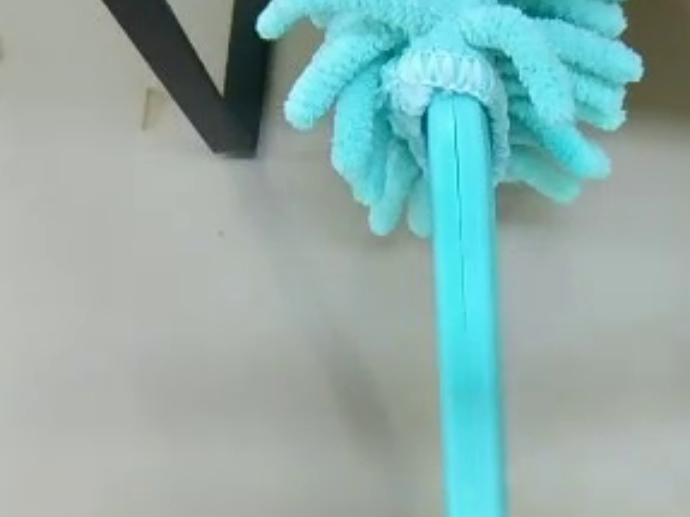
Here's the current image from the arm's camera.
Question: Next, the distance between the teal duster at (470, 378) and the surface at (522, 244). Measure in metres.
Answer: ~0.11 m.

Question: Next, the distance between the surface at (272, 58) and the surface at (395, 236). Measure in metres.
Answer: ~0.06 m.

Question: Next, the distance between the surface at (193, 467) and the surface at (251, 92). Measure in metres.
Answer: ~0.10 m.

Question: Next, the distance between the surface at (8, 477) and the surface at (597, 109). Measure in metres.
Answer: ~0.18 m.

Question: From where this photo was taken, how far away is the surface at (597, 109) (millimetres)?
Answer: ~149 mm.

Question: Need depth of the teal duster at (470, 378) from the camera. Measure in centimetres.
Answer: ~13 cm.

